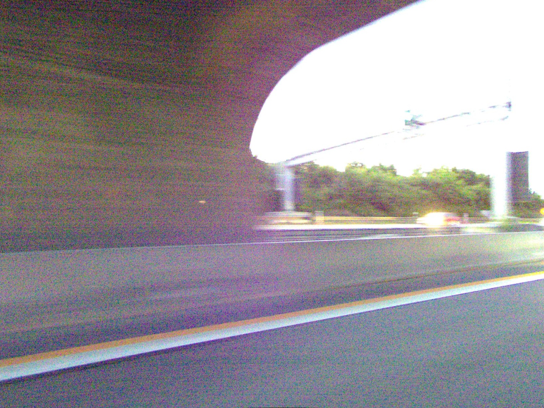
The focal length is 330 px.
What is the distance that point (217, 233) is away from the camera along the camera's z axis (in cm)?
786

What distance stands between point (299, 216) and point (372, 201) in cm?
1378

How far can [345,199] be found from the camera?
4121 centimetres

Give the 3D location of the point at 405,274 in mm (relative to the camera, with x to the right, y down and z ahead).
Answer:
(2786, 1412, 6856)

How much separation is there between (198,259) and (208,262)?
6.2 inches

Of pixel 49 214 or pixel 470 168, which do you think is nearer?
pixel 49 214

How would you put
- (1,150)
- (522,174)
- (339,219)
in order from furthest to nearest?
1. (339,219)
2. (522,174)
3. (1,150)

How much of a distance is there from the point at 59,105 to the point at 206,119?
9.16 feet

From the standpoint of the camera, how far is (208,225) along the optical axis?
7795 mm

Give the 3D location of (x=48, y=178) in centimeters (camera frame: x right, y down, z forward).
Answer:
(-419, -46, 646)

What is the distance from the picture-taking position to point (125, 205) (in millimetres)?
7041

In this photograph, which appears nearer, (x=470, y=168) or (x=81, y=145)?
(x=81, y=145)

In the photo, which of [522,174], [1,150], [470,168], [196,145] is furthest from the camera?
[470,168]

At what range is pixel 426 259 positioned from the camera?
7370 mm

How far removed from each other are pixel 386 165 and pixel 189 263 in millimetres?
70680

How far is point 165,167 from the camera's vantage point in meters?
7.49

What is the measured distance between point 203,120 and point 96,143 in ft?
7.30

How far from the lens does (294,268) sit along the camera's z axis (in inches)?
226

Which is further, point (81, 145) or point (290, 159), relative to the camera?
point (290, 159)

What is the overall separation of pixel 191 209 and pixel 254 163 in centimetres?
193

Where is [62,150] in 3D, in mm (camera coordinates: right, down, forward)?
(-4008, -984, 6571)

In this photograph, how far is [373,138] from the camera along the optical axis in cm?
2480

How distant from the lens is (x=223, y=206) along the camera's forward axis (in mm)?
8006
